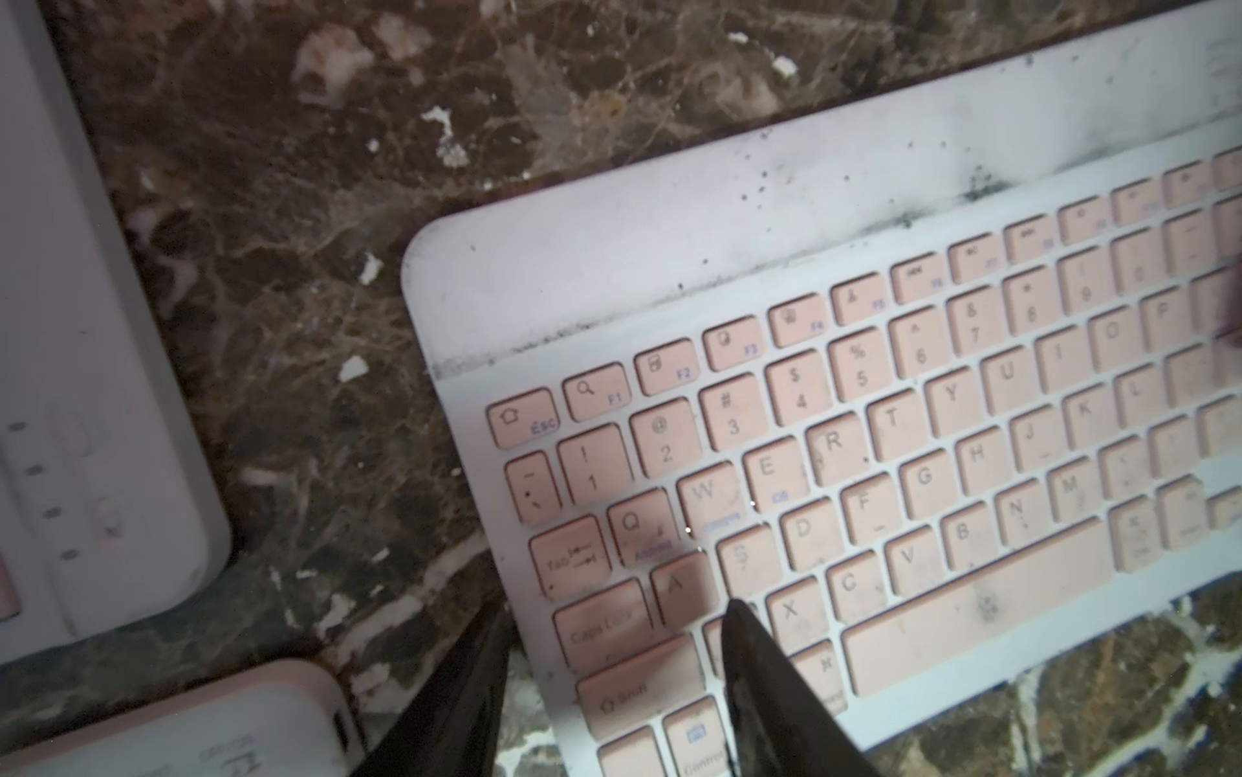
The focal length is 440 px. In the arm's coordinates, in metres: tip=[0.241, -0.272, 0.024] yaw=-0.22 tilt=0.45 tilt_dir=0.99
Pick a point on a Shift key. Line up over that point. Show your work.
Shift key: pixel (649, 684)
Where the gripper would land: (609, 613)
Offset right in the picture ≈ 0.009 m
Offset up in the picture ≈ -0.017 m
Picture right, in the arm's axes = (cos(yaw), sin(yaw)) = (cos(-0.22), sin(-0.22)) = (0.976, -0.218)
Picture up, in the arm's axes = (-sin(yaw), cos(yaw)) = (0.218, 0.976)
Move = offset right × picture right + offset up × picture up = 0.009 × (0.976, -0.218) + (-0.017) × (0.218, 0.976) = (0.005, -0.019) m
New position = tip + move = (0.241, -0.272) + (0.005, -0.019) = (0.246, -0.291) m
Distance to move = √(0.005² + (-0.019)²) = 0.01965 m
Lined up to begin with (within 0.02 m)? 0.01965 < 0.02, so yes
